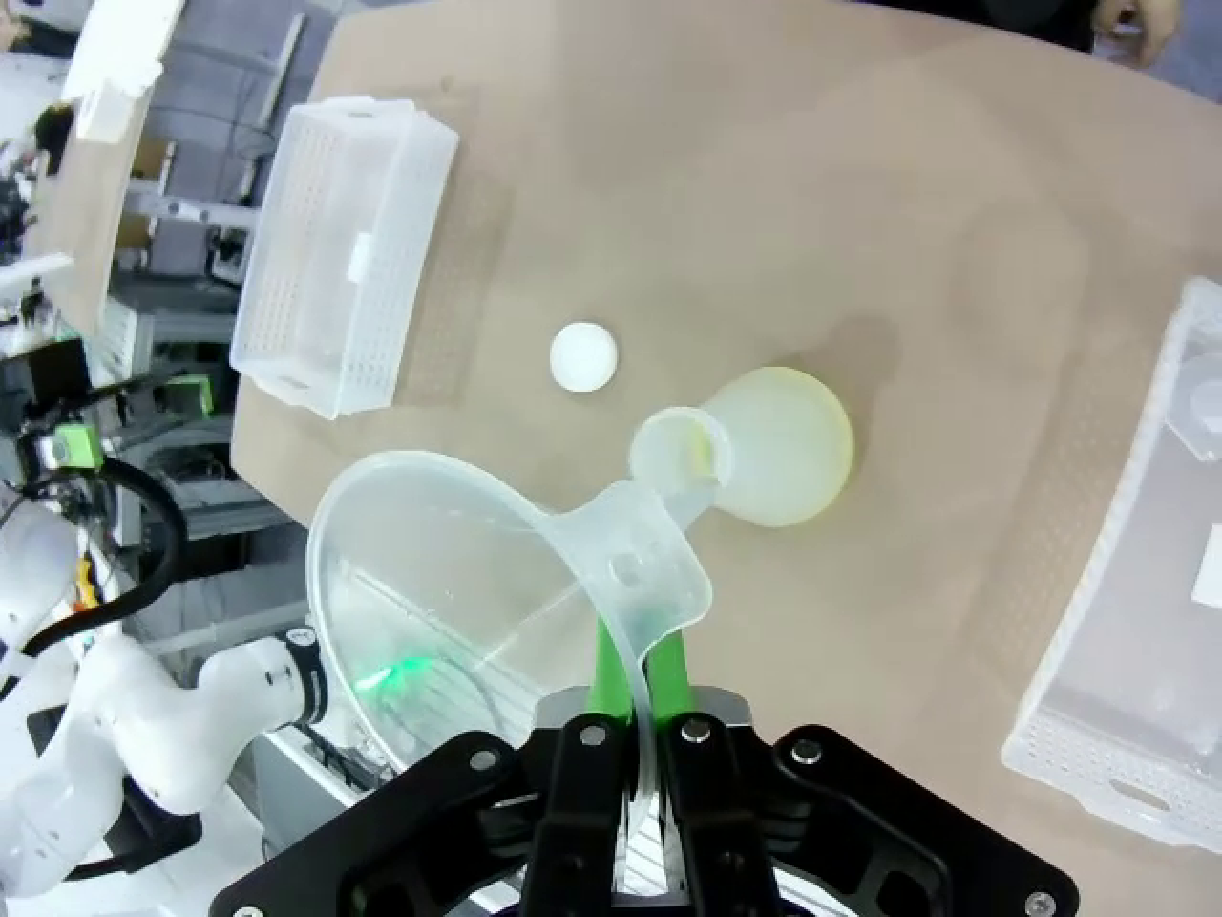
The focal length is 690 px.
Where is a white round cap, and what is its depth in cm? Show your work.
Pixel: (583, 348)
Edge pixels: (584, 323), (584, 392)
Apparent size = 392 − 323 = 69 px
Physical size ≈ 5.3 cm
Distance from the camera = focal length × physical size ÷ apparent size = 690 × 5.3 ÷ 69 = 53.0 cm
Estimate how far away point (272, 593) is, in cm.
225.2
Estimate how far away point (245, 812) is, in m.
2.149
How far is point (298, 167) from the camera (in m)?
0.646
